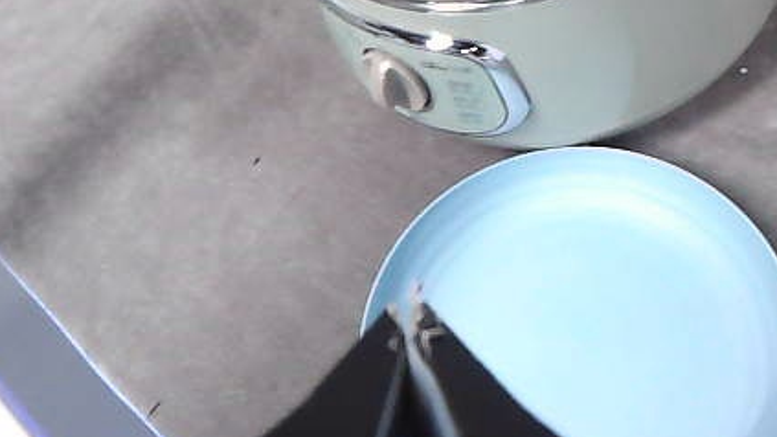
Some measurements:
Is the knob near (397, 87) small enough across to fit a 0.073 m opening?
Yep.
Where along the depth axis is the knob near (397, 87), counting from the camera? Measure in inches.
15.6 in from the camera.
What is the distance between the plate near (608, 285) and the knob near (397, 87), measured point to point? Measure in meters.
0.139 m or so.
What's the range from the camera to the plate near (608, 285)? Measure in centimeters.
It's about 39.7 cm away.
